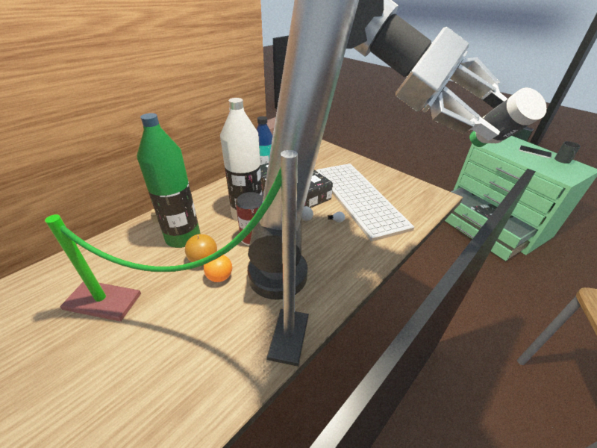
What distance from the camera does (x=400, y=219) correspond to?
859 millimetres

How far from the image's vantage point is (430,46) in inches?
17.99

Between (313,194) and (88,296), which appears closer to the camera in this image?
(88,296)

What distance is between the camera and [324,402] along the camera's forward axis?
119.7 cm

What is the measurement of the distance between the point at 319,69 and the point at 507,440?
137.9 cm

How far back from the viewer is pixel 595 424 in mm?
1158

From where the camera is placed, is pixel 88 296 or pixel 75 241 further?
pixel 88 296

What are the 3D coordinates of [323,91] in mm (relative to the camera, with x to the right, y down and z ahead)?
(33, -177, 427)

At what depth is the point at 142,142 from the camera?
0.631m

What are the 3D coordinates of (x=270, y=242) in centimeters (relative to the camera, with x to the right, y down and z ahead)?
(-5.1, 3.3, 57.5)

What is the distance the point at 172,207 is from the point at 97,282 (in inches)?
8.07

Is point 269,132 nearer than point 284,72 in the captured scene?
No

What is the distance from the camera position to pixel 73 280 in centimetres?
69.7

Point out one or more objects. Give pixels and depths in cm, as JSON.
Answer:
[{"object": "bottle", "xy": [167, 183], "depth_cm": 66.7}, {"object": "keyboard", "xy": [365, 203], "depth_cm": 91.1}]

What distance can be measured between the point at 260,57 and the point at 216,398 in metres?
1.229

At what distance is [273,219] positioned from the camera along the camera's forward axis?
1.859 feet

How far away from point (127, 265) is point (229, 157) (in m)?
0.324

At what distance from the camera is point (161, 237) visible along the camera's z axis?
808mm
